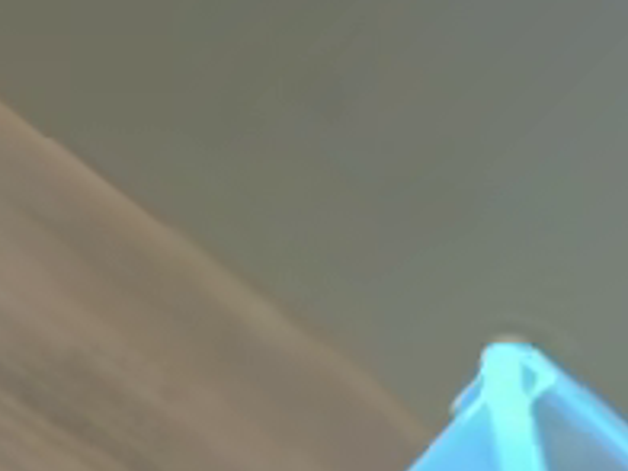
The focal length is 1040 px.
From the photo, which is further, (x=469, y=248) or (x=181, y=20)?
(x=469, y=248)

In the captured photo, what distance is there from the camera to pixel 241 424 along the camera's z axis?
50.0cm

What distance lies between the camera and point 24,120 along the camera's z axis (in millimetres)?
593

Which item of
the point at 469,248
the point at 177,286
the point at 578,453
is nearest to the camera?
the point at 578,453

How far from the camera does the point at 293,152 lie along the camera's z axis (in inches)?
24.07

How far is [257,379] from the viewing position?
1.805ft

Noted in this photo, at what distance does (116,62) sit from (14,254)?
16.2 cm

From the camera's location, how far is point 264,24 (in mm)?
582

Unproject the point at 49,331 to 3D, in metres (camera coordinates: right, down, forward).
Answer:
(-0.116, 0.042, 0.445)

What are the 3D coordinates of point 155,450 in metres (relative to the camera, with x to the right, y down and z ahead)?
(-0.068, 0.091, 0.433)

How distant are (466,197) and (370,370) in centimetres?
12.7

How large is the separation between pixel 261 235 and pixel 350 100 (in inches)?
3.84

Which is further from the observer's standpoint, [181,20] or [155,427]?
[181,20]

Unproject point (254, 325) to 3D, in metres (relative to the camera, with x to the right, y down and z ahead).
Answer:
(-0.036, 0.052, 0.601)

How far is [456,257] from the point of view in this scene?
2.082 ft

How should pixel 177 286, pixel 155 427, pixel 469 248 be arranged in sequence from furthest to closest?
pixel 469 248
pixel 177 286
pixel 155 427

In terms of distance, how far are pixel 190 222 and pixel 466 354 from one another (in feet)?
0.622

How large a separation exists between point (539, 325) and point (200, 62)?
0.847ft

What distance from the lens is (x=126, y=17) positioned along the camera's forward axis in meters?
0.582

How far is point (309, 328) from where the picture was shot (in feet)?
2.135

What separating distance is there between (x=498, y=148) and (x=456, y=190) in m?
0.033

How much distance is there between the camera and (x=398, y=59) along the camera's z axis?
0.588 metres
